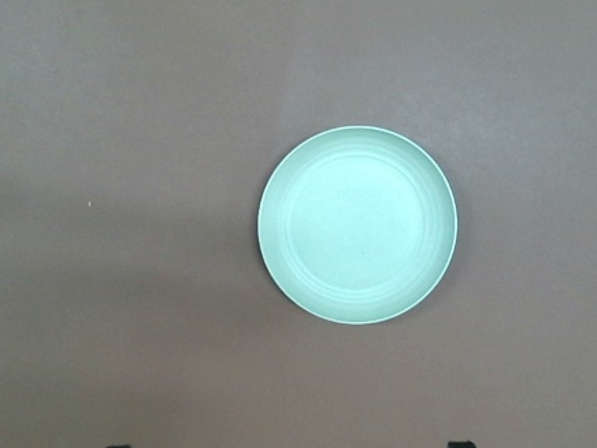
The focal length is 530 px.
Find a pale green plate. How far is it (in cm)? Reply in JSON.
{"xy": [356, 224], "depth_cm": 61.3}
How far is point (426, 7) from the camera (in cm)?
57.6
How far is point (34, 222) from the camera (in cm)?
63.0
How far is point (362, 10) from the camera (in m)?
0.58
